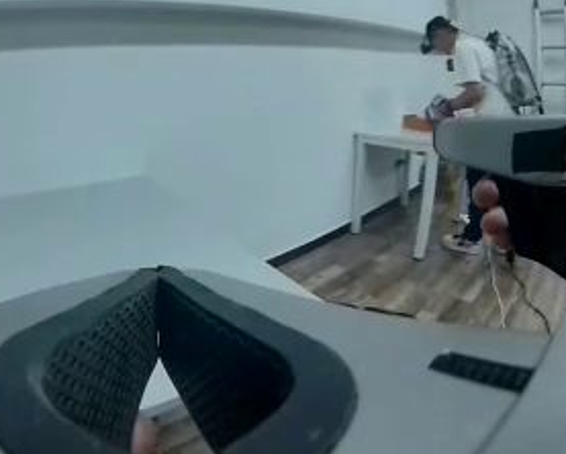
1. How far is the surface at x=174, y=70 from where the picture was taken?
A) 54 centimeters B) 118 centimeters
B
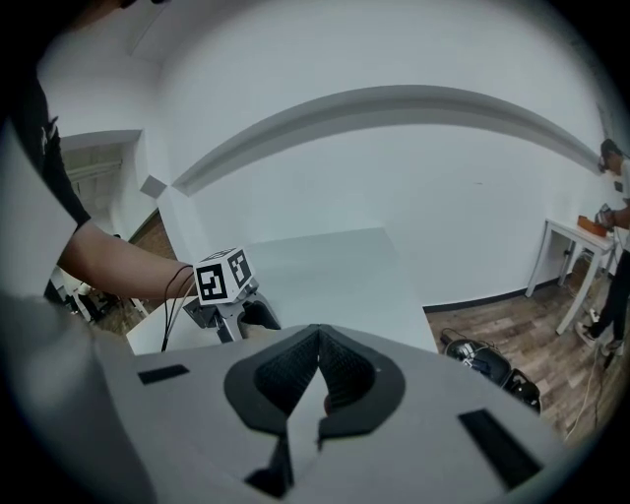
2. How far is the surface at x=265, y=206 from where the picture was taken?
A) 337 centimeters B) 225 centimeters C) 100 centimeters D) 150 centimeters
C
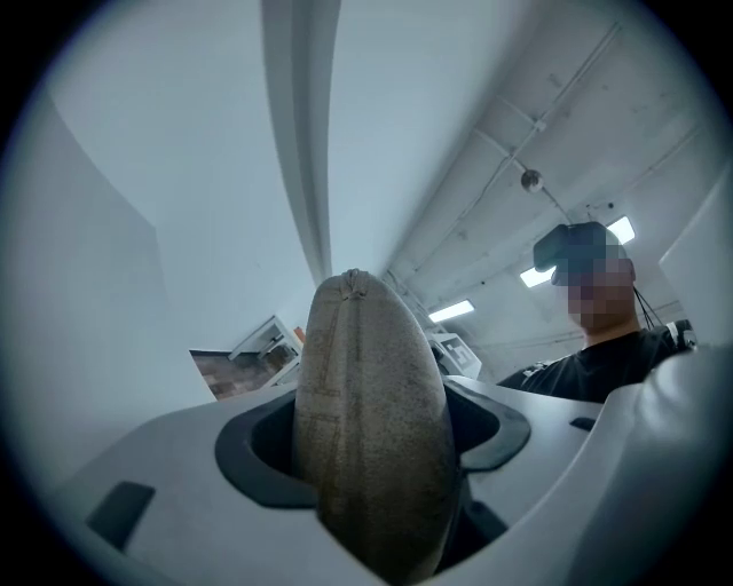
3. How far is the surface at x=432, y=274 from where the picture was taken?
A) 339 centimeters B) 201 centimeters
A
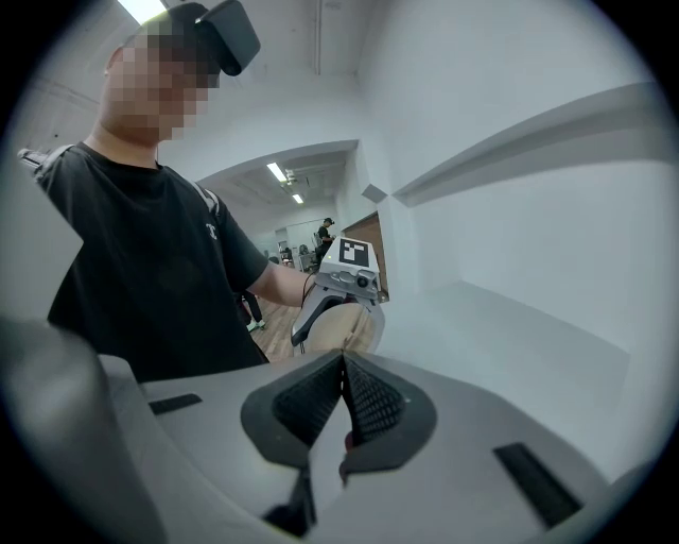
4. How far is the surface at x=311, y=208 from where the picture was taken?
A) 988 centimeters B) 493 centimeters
B
